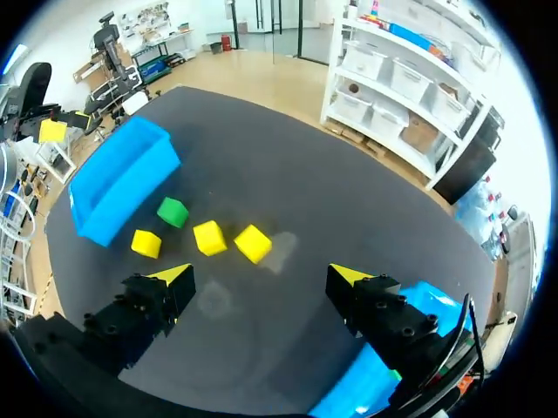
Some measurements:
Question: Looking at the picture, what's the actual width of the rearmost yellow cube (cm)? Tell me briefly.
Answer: Looks like 3.8 centimeters.

